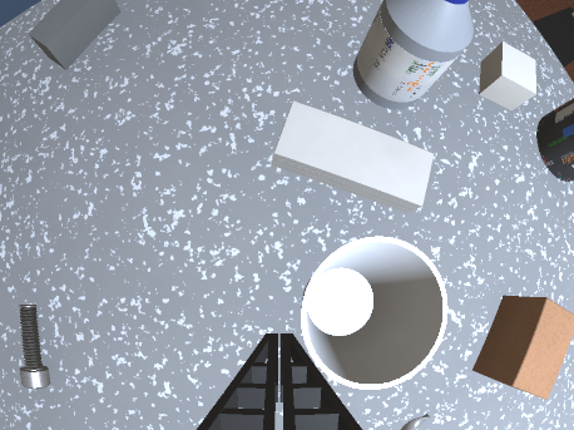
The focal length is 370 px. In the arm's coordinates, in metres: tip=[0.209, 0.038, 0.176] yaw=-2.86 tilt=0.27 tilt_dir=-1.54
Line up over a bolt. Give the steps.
Bolt: pixel (31, 342)
Going straight down, the gripper lands at: (268, 312)
Gap right in the picture ≈ -0.186 m
Gap up in the picture ≈ -0.034 m
Picture right, in the arm's axes = (cos(yaw), sin(yaw)) = (cos(-2.86), sin(-2.86)) = (-0.961, -0.278)
Picture up, in the arm's axes = (-sin(yaw), cos(yaw)) = (0.278, -0.961)
Move = gap right × picture right + gap up × picture up = -0.186 × (-0.961, -0.278) + (-0.034) × (0.278, -0.961) = (0.169, 0.084) m
Target = tip + move = (0.209, 0.038) + (0.169, 0.084) = (0.378, 0.122) m
Distance to move = √(0.169² + 0.084²) = 0.189 m
Lined up before the move (within 0.02 m)? 0.189 ≥ 0.02, so no
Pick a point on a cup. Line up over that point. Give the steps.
Cup: pixel (374, 312)
Going straight down, the gripper lands at: (268, 312)
Gap right in the picture ≈ 0.078 m
Gap up in the picture ≈ -0.002 m
Picture right, in the arm's axes = (cos(yaw), sin(yaw)) = (cos(-2.86), sin(-2.86)) = (-0.961, -0.278)
Picture up, in the arm's axes = (-sin(yaw), cos(yaw)) = (0.278, -0.961)
Move = gap right × picture right + gap up × picture up = 0.078 × (-0.961, -0.278) + (-0.002) × (0.278, -0.961) = (-0.076, -0.020) m
Target = tip + move = (0.209, 0.038) + (-0.076, -0.020) = (0.133, 0.018) m
Distance to move = √((-0.076)² + (-0.020)²) = 0.079 m
Lined up before the move (within 0.02 m)? 0.079 ≥ 0.02, so no
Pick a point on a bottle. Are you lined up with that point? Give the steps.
Bottle: pixel (416, 34)
Going straight down, the gripper lands at: (268, 312)
Gap right in the picture ≈ 0.087 m
Gap up in the picture ≈ 0.173 m
Picture right, in the arm's axes = (cos(yaw), sin(yaw)) = (cos(-2.86), sin(-2.86)) = (-0.961, -0.278)
Picture up, in the arm's axes = (-sin(yaw), cos(yaw)) = (0.278, -0.961)
Move = gap right × picture right + gap up × picture up = 0.087 × (-0.961, -0.278) + 0.173 × (0.278, -0.961) = (-0.036, -0.190) m
Target = tip + move = (0.209, 0.038) + (-0.036, -0.190) = (0.173, -0.152) m
Distance to move = √((-0.036)² + (-0.190)²) = 0.193 m
Lined up (within 0.02 m)? 0.193 ≥ 0.02, so no
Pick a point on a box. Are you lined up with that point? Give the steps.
Box: pixel (527, 344)
Going straight down, the gripper lands at: (268, 312)
Gap right in the picture ≈ 0.186 m
Gap up in the picture ≈ -0.031 m
Picture right, in the arm's axes = (cos(yaw), sin(yaw)) = (cos(-2.86), sin(-2.86)) = (-0.961, -0.278)
Picture up, in the arm's axes = (-sin(yaw), cos(yaw)) = (0.278, -0.961)
Move = gap right × picture right + gap up × picture up = 0.186 × (-0.961, -0.278) + (-0.031) × (0.278, -0.961) = (-0.187, -0.022) m
Target = tip + move = (0.209, 0.038) + (-0.187, -0.022) = (0.022, 0.016) m
Distance to move = √((-0.187)² + (-0.022)²) = 0.188 m
Lined up (within 0.02 m)? 0.188 ≥ 0.02, so no
